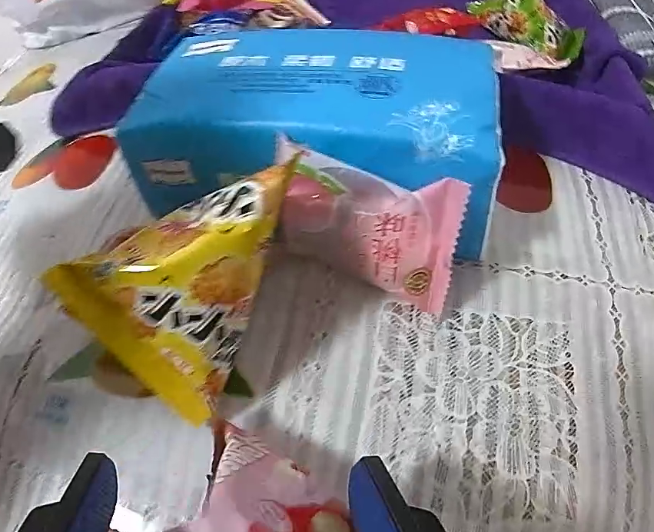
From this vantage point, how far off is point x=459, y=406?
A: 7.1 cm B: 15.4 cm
B
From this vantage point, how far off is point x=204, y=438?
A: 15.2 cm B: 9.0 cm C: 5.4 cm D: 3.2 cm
A
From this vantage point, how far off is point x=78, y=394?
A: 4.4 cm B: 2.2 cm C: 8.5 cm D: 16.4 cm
D
